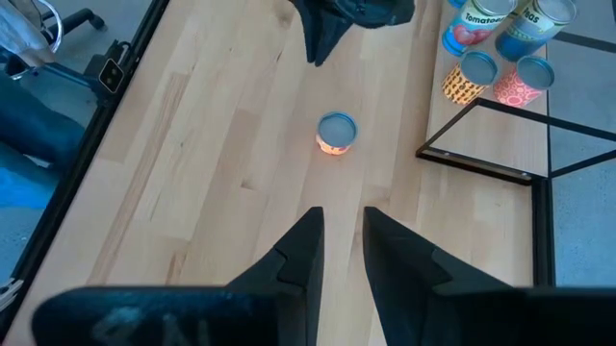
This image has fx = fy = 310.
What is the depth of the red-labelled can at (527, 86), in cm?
48.2
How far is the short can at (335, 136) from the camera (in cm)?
52.2
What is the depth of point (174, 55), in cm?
55.5
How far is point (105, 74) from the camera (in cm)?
47.7
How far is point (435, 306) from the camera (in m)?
0.057
